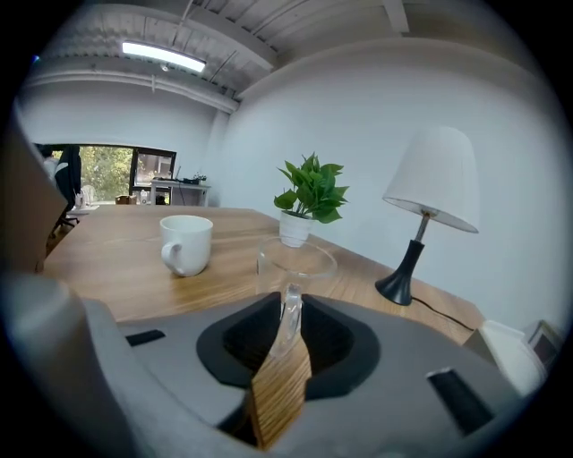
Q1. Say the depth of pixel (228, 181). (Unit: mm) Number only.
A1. 2162

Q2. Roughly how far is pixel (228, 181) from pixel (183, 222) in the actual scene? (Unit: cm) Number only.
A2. 225.3

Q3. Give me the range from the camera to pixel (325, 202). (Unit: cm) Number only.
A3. 37.1

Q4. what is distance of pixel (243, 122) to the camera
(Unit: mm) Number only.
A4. 1939

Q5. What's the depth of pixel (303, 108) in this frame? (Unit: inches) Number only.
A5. 44.6

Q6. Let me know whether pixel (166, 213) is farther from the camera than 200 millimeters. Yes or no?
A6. Yes.

